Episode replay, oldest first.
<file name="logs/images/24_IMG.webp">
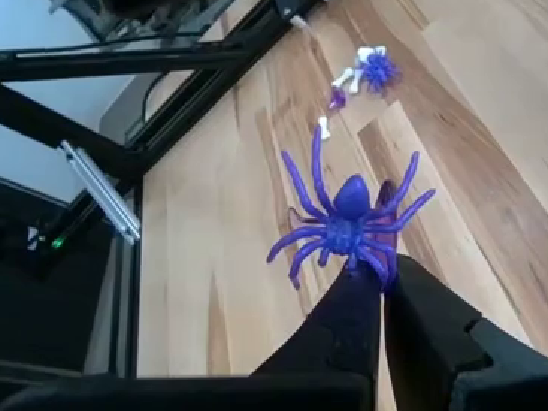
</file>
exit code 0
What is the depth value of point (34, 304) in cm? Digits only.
216.4
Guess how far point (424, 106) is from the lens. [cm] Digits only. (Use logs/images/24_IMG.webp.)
36.3
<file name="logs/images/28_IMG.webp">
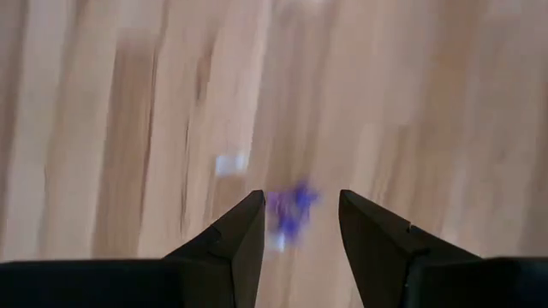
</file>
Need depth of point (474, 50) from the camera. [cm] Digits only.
22.1
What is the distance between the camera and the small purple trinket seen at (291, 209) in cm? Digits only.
23.3
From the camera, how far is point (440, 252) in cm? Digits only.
6.0
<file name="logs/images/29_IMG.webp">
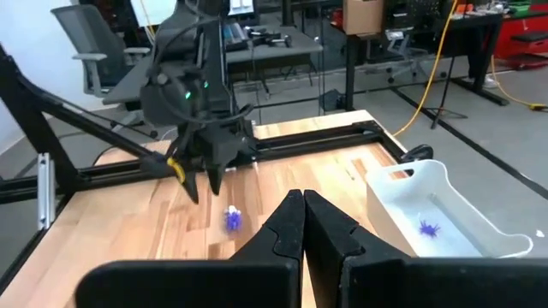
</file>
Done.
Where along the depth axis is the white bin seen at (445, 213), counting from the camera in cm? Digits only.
45.8
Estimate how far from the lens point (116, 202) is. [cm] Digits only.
58.6
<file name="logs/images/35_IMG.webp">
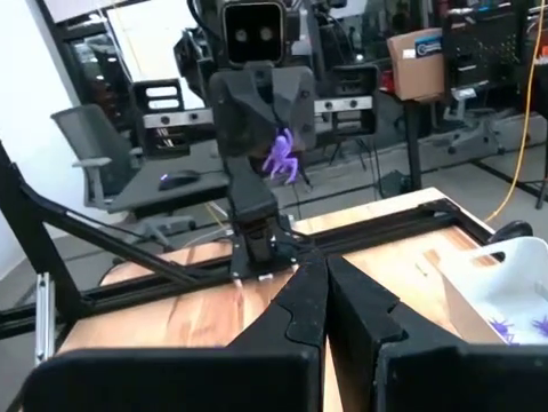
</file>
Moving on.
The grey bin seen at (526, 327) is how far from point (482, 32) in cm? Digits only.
204.0
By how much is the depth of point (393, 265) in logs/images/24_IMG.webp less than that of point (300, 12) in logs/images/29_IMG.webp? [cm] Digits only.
316.8
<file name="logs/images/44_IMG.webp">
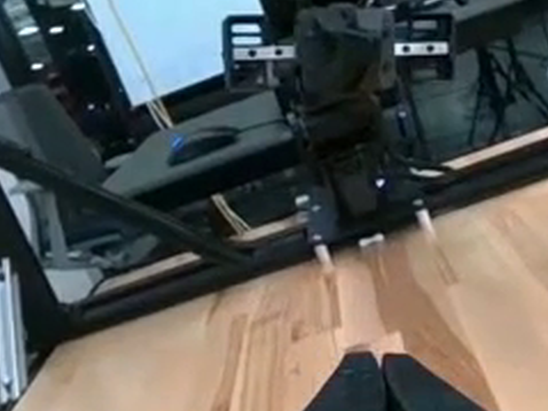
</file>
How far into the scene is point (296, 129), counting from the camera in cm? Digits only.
73.2
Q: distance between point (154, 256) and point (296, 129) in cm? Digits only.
28.0
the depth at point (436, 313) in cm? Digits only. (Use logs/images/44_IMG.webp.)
54.9
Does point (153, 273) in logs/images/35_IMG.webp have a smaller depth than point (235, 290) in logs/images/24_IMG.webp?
no
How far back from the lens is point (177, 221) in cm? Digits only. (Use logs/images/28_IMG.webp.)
24.2
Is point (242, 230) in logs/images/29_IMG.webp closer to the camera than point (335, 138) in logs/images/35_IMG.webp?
no
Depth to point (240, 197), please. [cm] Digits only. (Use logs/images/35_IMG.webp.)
63.0
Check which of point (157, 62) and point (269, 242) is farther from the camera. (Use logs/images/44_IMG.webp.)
point (157, 62)
